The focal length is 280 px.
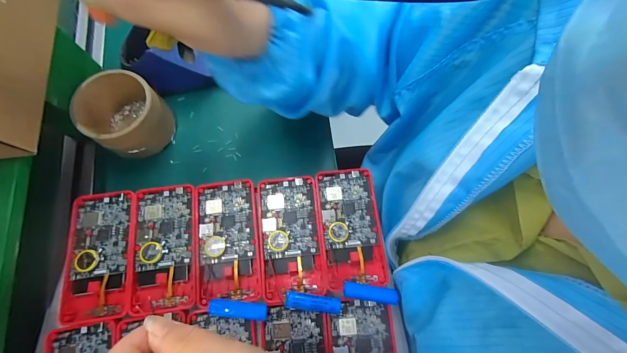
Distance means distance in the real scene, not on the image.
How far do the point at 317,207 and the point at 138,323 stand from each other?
0.667ft

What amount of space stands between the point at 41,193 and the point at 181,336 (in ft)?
1.068

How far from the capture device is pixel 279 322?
26.8cm

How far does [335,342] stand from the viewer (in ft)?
0.871

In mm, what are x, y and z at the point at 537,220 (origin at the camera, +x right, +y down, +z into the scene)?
(145, 28, 181)

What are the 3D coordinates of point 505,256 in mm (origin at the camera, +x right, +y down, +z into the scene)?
(133, 55, 194)

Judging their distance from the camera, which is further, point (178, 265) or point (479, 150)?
point (178, 265)

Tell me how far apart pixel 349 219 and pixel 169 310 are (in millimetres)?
194

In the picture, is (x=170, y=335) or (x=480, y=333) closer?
(x=170, y=335)

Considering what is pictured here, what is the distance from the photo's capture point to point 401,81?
26.5 centimetres

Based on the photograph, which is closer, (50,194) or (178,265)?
(178,265)

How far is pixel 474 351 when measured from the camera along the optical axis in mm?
182

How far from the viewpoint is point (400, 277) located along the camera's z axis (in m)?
0.245

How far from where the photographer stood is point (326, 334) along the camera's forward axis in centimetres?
26.7

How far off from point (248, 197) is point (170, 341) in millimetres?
164

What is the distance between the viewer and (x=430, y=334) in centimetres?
21.3

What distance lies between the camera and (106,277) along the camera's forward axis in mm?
273

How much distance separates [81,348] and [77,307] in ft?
0.121

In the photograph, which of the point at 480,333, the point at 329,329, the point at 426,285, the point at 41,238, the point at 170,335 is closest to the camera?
the point at 170,335

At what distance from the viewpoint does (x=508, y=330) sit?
0.581 feet

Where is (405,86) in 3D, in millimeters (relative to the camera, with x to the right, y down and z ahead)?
(86, -84, 261)

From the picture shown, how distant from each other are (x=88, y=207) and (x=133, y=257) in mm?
75

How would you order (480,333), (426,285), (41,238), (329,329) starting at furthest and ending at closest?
(41,238), (329,329), (426,285), (480,333)
